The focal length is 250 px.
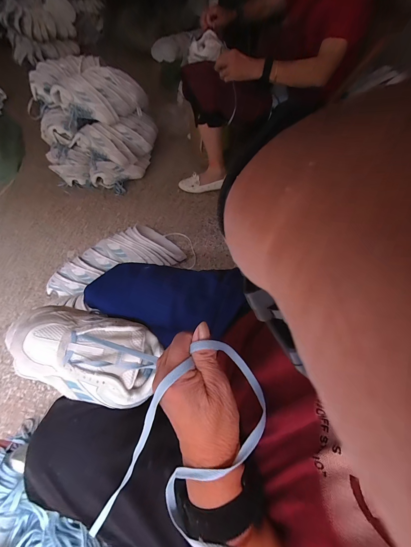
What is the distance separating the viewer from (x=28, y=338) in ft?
1.184

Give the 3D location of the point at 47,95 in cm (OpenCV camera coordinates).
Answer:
(-64.2, -72.2, 101.0)

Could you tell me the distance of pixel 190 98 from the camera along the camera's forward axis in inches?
38.63

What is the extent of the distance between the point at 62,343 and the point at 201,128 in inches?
36.43

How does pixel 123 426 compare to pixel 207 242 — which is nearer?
pixel 123 426

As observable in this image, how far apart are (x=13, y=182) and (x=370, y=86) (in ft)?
5.341

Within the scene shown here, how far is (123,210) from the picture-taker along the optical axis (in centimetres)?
112.7

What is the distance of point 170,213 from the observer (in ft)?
3.664

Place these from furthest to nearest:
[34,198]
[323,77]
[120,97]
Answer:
1. [34,198]
2. [120,97]
3. [323,77]

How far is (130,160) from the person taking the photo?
1116mm

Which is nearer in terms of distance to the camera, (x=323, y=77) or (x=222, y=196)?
(x=323, y=77)

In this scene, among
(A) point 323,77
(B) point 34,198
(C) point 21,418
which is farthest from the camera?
(B) point 34,198

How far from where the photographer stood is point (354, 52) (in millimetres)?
736

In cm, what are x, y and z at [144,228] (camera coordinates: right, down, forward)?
(-23.7, -17.8, 97.6)

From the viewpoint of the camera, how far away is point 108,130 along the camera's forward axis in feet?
3.481

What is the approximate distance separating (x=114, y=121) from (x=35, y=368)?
1.059 metres

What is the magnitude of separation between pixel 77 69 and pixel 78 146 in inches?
12.27

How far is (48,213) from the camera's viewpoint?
111.6 centimetres

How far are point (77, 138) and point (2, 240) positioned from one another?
53.2 centimetres

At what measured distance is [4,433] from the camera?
27.38 inches

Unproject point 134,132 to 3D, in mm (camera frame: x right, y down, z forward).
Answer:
(-322, -636, 1123)

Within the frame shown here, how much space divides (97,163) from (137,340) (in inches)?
39.49
